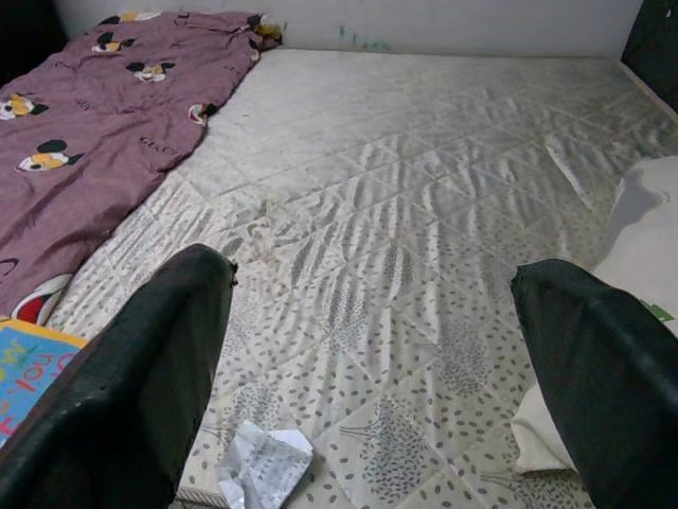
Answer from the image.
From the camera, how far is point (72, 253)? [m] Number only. 0.666
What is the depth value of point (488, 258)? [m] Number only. 0.667
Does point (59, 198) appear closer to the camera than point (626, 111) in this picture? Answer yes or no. Yes.
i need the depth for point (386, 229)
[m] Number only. 0.721
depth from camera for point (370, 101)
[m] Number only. 1.106
